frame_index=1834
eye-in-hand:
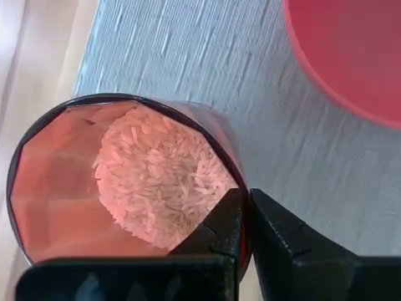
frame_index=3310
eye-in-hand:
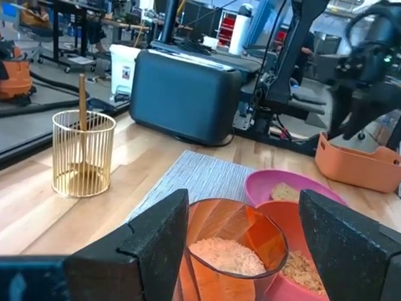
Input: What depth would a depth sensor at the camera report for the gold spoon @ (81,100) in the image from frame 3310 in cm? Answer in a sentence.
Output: The gold spoon @ (81,100) in the image from frame 3310 lies at roughly 31.4 centimeters from the camera.
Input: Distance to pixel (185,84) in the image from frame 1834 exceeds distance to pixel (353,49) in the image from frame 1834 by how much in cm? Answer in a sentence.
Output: Seen from the camera, pixel (185,84) in the image from frame 1834 lies further off than pixel (353,49) in the image from frame 1834 by about 4.3 centimeters.
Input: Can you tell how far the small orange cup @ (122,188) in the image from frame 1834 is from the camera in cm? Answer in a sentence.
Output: The camera sees the small orange cup @ (122,188) in the image from frame 1834 at a depth of 13.9 centimeters.
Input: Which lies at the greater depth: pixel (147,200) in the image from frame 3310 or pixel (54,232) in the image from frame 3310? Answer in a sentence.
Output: Measured from the camera, the farther of pixel (147,200) in the image from frame 3310 and pixel (54,232) in the image from frame 3310 is pixel (147,200) in the image from frame 3310.
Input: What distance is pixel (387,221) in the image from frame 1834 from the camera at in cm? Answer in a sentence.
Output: Pixel (387,221) in the image from frame 1834 has a depth from the camera of 19.4 centimeters.
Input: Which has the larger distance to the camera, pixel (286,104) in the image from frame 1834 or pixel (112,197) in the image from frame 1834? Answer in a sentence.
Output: Of pixel (286,104) in the image from frame 1834 and pixel (112,197) in the image from frame 1834, the more remote from the camera is pixel (286,104) in the image from frame 1834.
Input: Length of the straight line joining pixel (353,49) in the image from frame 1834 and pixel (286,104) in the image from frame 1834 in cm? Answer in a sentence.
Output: The actual distance between pixel (353,49) in the image from frame 1834 and pixel (286,104) in the image from frame 1834 is close to 5.9 centimeters.
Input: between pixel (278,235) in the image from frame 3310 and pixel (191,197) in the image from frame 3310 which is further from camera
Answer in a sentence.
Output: Between pixel (278,235) in the image from frame 3310 and pixel (191,197) in the image from frame 3310, the more distant from the lens is pixel (191,197) in the image from frame 3310.
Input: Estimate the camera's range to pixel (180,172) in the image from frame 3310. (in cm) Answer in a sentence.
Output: From the lens, pixel (180,172) in the image from frame 3310 is about 50.9 centimeters away.
